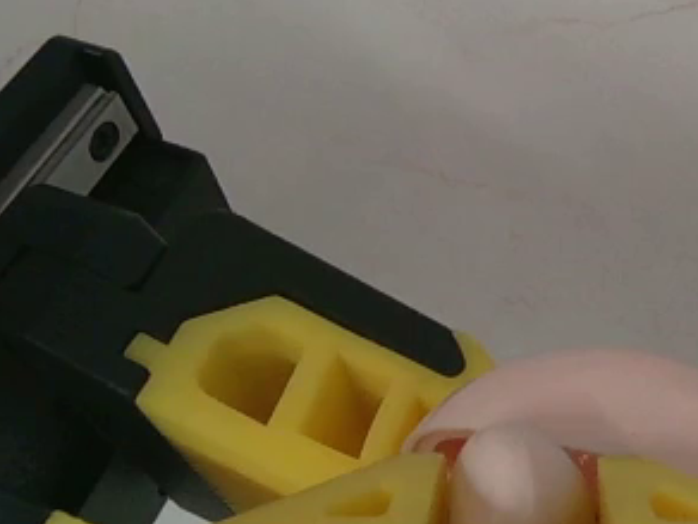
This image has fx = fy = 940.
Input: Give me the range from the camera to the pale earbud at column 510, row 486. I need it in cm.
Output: Its depth is about 8.2 cm.
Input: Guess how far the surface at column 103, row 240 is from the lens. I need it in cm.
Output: Depth: 12.0 cm.
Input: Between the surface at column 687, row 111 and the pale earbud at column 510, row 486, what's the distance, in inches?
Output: I get 9.8 in.
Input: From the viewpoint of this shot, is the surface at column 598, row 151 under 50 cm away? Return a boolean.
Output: true
